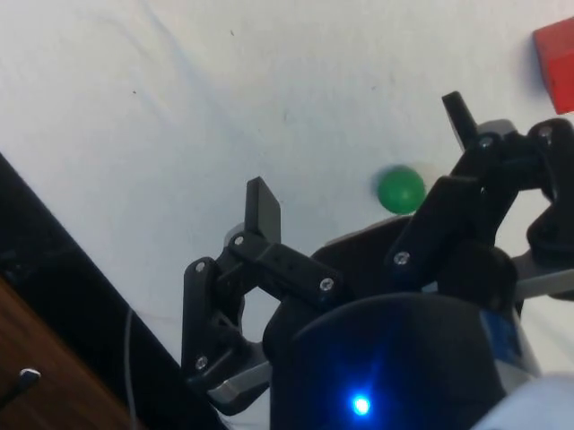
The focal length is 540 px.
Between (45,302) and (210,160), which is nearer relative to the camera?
(210,160)

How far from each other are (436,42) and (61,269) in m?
0.57

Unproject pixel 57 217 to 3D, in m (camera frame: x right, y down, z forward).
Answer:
(-0.260, -0.009, 0.619)

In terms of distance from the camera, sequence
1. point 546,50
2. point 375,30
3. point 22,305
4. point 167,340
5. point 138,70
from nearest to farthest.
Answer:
1. point 546,50
2. point 375,30
3. point 138,70
4. point 167,340
5. point 22,305

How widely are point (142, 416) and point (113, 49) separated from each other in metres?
0.77

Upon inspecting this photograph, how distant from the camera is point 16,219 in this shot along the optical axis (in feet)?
2.34

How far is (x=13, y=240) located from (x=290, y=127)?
45.3 centimetres

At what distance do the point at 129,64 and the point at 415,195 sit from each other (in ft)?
0.91

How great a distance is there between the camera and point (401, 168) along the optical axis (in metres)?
0.50

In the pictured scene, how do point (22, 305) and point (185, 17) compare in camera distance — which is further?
point (22, 305)

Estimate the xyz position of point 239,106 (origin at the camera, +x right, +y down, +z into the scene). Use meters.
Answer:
(-0.044, -0.107, 0.491)

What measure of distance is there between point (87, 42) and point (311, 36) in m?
0.19

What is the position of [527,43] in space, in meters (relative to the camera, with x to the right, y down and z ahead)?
(0.183, -0.139, 0.422)

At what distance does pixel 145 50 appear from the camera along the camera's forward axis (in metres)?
0.47

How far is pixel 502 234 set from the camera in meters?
0.55

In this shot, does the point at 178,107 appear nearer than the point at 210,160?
Yes

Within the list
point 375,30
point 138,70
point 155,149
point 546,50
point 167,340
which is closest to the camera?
point 546,50

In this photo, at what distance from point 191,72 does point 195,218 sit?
17.2 cm

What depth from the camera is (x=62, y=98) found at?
51.2 cm

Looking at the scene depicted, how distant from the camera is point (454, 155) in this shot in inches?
19.48

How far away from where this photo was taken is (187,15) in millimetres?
443

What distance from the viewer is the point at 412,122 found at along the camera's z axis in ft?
1.57

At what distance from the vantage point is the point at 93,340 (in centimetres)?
87.0
